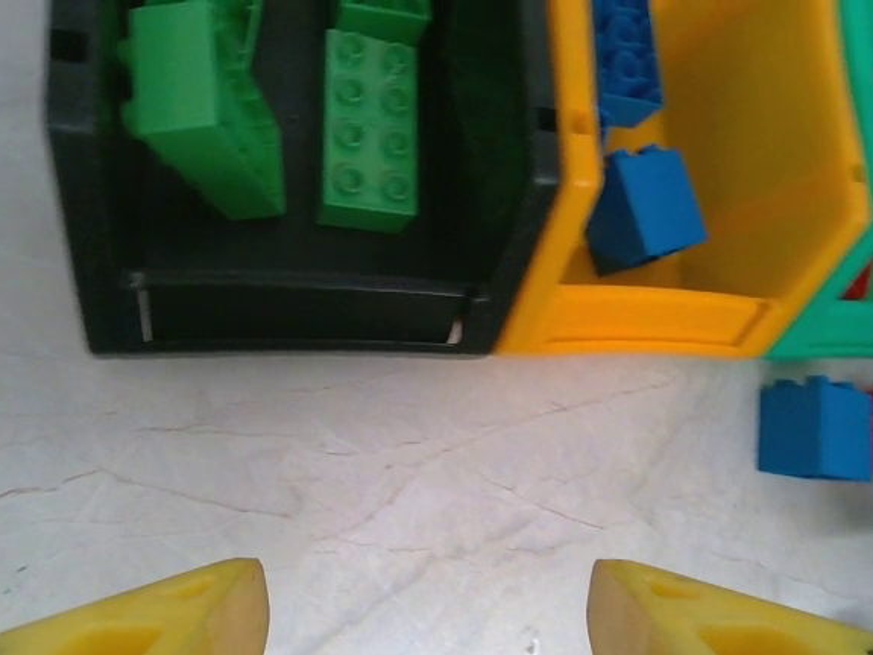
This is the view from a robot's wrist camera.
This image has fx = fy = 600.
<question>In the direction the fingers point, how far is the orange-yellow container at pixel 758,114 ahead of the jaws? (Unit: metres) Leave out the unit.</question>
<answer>0.181</answer>
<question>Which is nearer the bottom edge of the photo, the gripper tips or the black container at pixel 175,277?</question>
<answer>the gripper tips</answer>
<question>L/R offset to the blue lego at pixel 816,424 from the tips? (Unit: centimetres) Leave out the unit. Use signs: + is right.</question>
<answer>+16.6</answer>
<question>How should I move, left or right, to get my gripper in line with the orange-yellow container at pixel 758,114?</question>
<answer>right</answer>
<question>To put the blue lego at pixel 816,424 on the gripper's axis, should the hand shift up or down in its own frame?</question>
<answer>down</answer>
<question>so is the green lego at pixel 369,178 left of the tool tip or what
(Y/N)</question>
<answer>Y</answer>
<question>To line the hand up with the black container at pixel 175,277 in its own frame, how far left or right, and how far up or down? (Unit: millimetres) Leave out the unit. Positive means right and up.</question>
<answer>[-65, +26]</answer>
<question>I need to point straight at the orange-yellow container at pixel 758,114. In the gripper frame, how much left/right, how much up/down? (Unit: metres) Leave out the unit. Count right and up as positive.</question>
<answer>[+0.130, +0.060]</answer>
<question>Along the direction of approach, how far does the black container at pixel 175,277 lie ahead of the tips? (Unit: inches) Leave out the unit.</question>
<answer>3.1</answer>
